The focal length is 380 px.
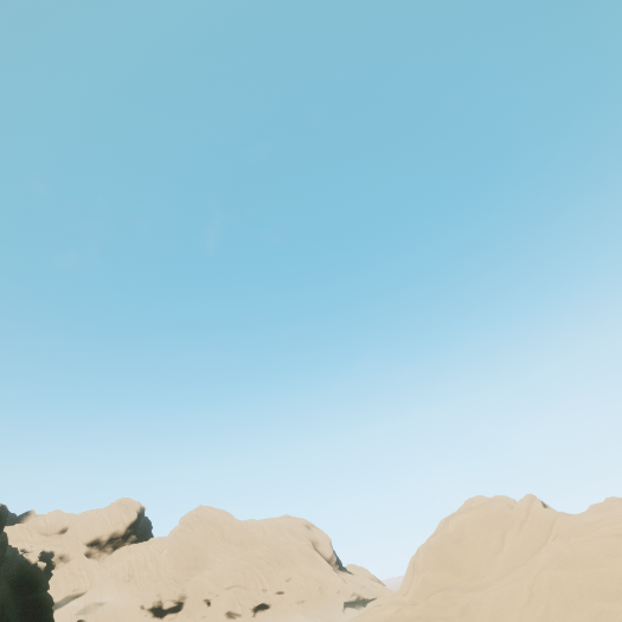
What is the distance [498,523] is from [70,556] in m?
89.4

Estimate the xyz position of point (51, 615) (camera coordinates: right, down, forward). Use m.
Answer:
(-30.94, 36.27, 44.64)

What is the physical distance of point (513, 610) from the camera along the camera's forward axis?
585 inches

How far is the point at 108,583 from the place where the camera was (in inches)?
2694

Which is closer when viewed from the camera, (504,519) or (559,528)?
(559,528)

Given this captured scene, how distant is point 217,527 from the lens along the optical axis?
79544 mm

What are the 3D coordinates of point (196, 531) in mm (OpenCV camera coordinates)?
(-24374, 46567, 79648)

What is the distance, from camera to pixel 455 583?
19045mm

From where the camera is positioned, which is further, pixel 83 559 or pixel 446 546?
pixel 83 559

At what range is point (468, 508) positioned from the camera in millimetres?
21964

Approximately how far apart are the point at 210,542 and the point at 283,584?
19926 millimetres

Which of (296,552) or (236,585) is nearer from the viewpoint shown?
(236,585)

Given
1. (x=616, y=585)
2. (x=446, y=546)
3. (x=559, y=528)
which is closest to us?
(x=616, y=585)

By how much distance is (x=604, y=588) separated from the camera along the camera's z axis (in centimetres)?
1257

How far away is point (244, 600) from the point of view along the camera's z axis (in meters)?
62.5

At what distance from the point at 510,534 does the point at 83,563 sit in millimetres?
88174

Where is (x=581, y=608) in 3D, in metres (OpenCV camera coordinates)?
(8.76, 9.69, 12.53)

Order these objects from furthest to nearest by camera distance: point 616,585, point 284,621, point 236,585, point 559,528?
point 236,585 > point 284,621 > point 559,528 > point 616,585

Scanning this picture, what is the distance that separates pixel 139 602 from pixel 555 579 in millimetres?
75572

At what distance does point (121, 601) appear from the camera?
217 ft

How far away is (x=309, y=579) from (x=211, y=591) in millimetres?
17183

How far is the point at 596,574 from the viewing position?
13.1 metres

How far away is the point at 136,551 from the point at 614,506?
88177 millimetres
